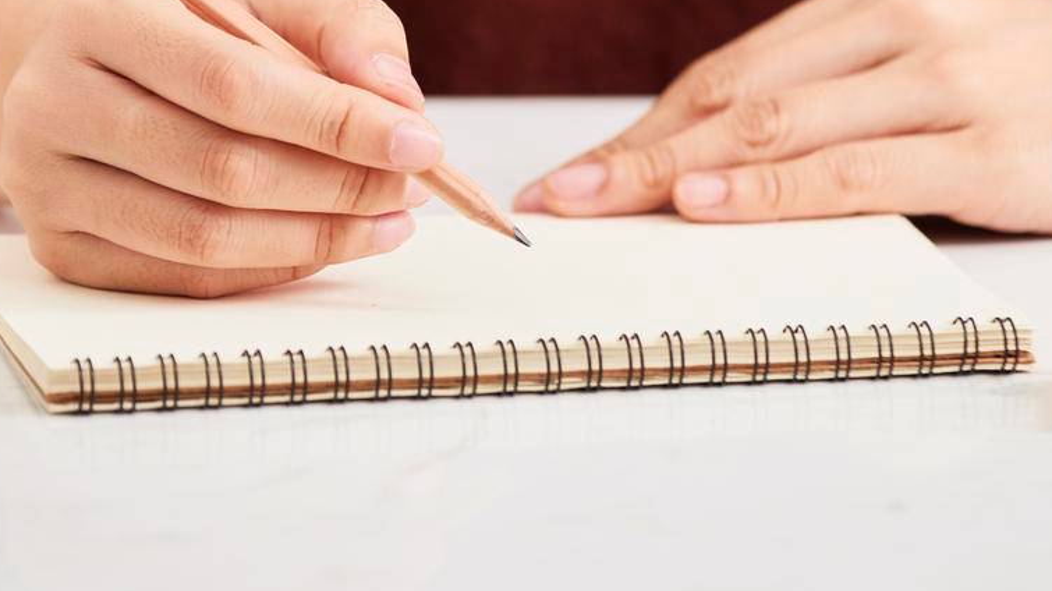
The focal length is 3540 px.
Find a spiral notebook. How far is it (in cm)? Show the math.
Pixel: (510, 321)
Edge pixels: (2, 339), (1001, 303)
Apparent span = √((1001 - 2)² + (339 - 303)²) = 1000 px
Physical span ≈ 21.6 cm
Depth = focal length · physical span / apparent span = 3540 · 21.6 / 1000 = 76.5 cm
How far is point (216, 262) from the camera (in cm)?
77.1
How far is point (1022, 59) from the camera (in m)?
0.910
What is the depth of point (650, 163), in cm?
87.5
